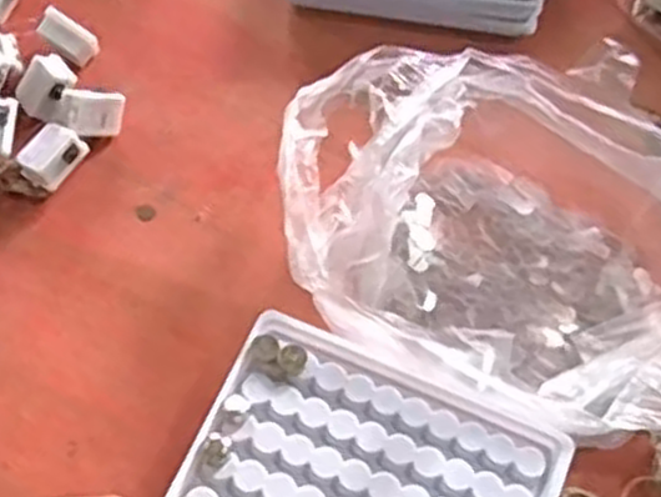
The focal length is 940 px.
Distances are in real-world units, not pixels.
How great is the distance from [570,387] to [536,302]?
47 millimetres

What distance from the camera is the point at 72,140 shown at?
41.6 centimetres

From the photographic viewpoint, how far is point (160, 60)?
466mm

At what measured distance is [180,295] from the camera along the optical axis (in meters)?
0.404

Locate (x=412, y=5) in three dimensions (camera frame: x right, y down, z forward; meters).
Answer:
(0.041, -0.121, 0.475)

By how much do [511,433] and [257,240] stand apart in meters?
0.141

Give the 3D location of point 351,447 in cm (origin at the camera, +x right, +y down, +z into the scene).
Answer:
(0.8, 7.4, 34.5)

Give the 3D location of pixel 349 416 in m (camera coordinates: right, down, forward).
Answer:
(0.007, 0.063, 0.351)

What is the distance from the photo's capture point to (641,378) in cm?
36.0

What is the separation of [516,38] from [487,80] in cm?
7.9

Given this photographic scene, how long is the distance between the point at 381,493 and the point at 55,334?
154mm

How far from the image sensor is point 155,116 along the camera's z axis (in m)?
0.448

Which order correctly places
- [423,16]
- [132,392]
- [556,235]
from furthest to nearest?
[423,16], [556,235], [132,392]

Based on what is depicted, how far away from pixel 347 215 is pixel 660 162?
0.475 ft

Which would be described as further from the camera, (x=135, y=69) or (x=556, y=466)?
(x=135, y=69)

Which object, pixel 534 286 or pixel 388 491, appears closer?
pixel 388 491

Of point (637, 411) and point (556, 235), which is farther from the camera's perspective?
point (556, 235)

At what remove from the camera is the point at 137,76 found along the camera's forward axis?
459mm

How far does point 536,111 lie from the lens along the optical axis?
421 mm

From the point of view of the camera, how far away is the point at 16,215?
418 millimetres

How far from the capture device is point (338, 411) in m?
0.351

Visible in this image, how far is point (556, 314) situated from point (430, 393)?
3.31 inches

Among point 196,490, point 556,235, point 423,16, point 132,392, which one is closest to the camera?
point 196,490
